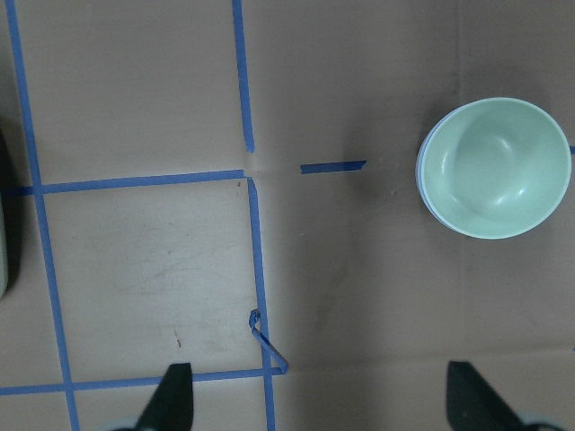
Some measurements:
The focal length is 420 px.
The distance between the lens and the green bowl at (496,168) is 46 centimetres.
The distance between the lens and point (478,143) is 46 centimetres.
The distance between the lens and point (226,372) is 50 centimetres.
